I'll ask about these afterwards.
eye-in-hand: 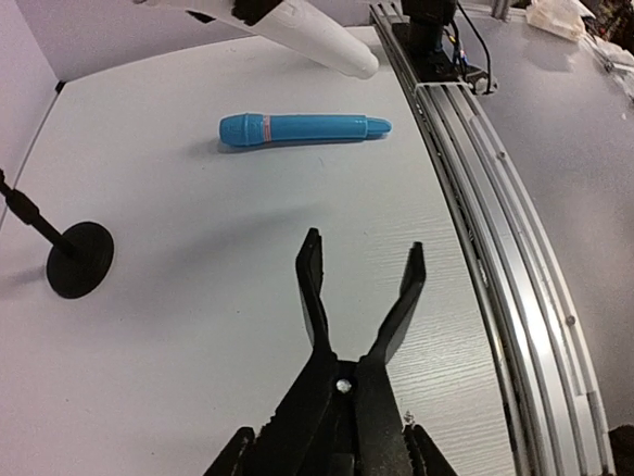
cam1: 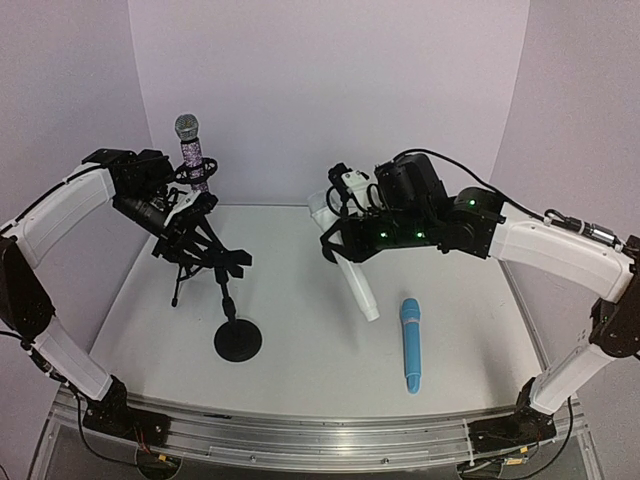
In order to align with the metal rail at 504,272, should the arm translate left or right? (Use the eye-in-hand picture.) right
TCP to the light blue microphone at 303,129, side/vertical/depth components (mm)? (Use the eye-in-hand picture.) left 38, up 35, forward 441
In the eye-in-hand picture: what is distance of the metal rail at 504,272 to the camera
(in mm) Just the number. 388
